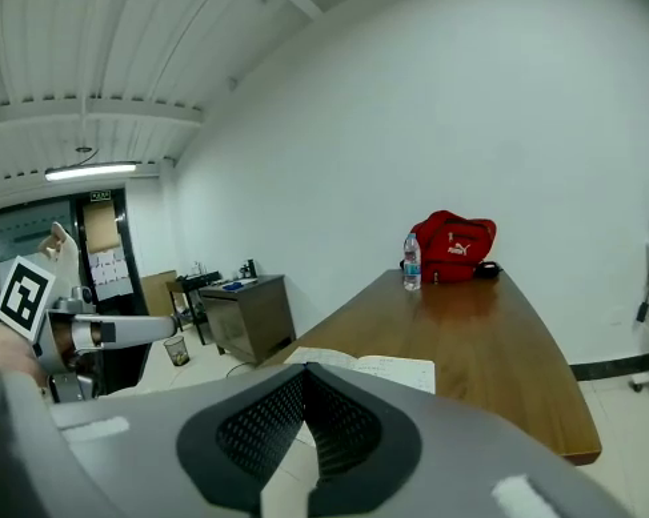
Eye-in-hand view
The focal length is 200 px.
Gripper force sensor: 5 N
Of the notebook at x=369, y=368 and the surface at x=307, y=284, which one is farther from the camera? surface at x=307, y=284
What is the distance between the camera and the surface at x=164, y=304 (metres)? Leave out the unit. 2.77
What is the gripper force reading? The gripper force sensor reads 5 N.
Does the camera see the surface at x=401, y=120 at a greater distance than the surface at x=297, y=107? Return a boolean. false
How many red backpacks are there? One
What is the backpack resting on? A brown wooden table
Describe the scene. A wooden table stands against a white wall, with a red backpack, a clear water bottle and an open book on it. Farther back are a desk, a waste bin and a dark-framed door under a lit ceiling lamp. A gripper's dark jaws are in the foreground, and a hand-held device with a black-and-white marker is at the left.
